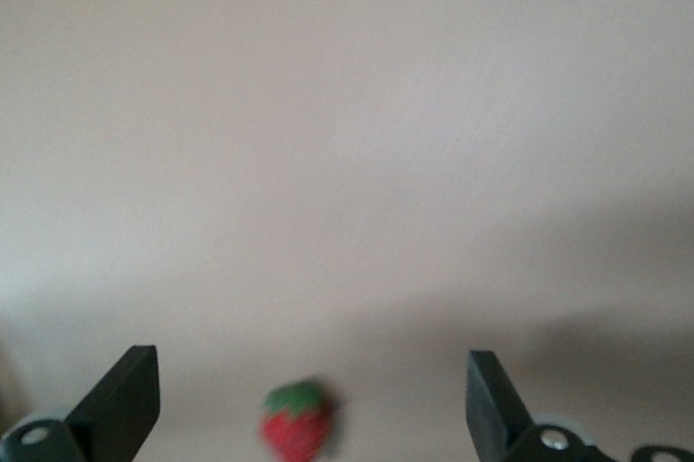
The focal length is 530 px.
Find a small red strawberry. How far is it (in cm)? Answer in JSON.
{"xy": [298, 409], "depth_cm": 23.6}
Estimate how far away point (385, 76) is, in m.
0.230
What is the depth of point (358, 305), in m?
0.239
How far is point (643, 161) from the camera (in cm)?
19.0
